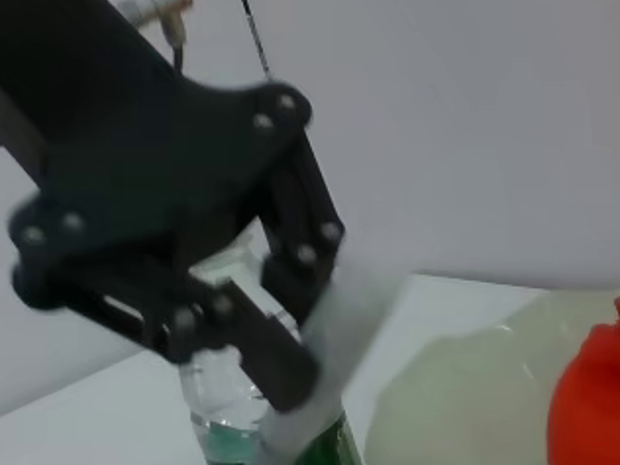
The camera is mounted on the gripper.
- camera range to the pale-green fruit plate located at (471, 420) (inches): 22.0
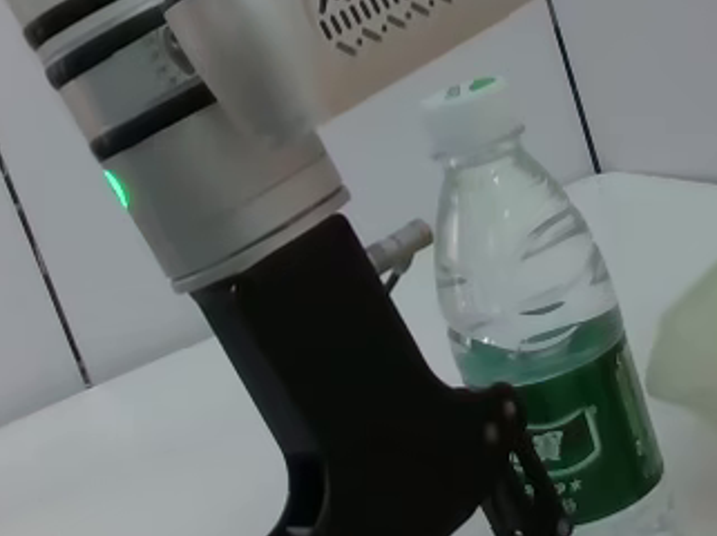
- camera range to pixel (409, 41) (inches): 12.8
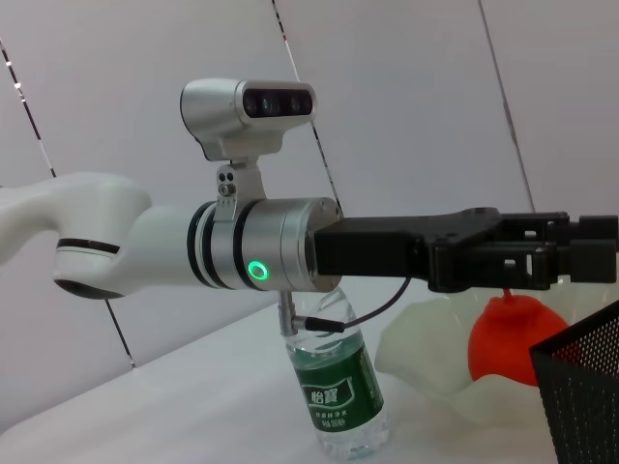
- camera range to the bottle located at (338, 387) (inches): 17.2
